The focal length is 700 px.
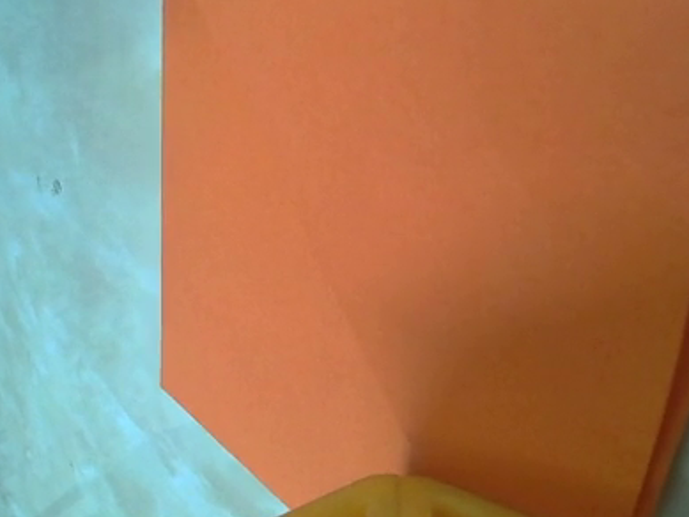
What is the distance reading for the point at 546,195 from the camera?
0.203ft

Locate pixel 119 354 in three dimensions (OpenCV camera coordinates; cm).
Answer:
(-4.8, 2.1, 15.4)

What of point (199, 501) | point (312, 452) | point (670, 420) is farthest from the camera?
point (199, 501)

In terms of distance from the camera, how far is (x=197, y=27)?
10.1 centimetres

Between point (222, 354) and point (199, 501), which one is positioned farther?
point (199, 501)

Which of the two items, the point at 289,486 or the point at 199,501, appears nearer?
the point at 289,486

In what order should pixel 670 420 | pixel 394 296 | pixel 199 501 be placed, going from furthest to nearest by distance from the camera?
pixel 199 501, pixel 394 296, pixel 670 420

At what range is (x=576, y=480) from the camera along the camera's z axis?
68mm

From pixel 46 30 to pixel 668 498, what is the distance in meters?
0.140

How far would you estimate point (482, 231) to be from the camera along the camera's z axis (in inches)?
2.70

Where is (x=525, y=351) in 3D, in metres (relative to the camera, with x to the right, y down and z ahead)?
(0.018, 0.009, 0.068)

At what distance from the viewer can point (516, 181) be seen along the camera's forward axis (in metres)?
0.064

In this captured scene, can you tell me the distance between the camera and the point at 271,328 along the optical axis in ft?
0.341

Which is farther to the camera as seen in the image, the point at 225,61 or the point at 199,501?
the point at 199,501

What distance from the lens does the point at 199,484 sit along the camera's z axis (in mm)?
139

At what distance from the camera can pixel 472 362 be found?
74 mm

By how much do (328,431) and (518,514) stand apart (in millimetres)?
31

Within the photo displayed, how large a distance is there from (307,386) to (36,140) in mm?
99

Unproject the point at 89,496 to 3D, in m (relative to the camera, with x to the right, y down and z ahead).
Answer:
(-0.067, 0.063, 0.189)

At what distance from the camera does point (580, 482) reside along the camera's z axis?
68 mm

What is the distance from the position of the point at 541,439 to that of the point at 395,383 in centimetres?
2.0

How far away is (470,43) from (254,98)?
3.6 centimetres

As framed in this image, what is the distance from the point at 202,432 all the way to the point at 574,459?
83 millimetres
